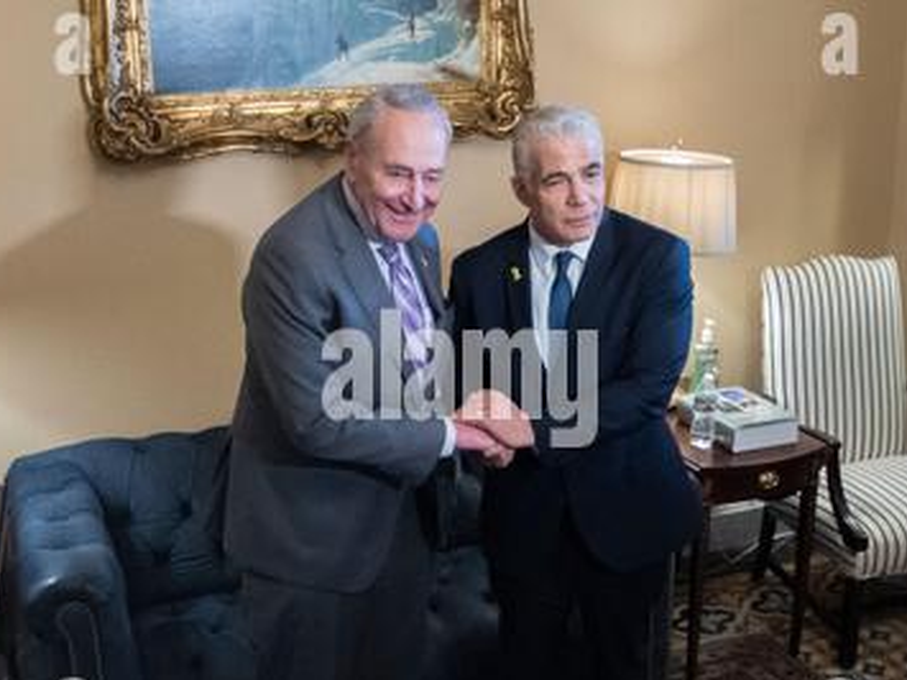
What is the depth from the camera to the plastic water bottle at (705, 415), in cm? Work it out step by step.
Edges: (707, 372), (701, 449)
True span across the line of sight ≈ 19.8 cm
Apparent span = √((707 − 701)² + (449 − 372)²) = 77 px
Focal length ≈ 1140 px
Depth = focal length × true span / apparent span = 1140 × 19.8 / 77 = 293.1 cm
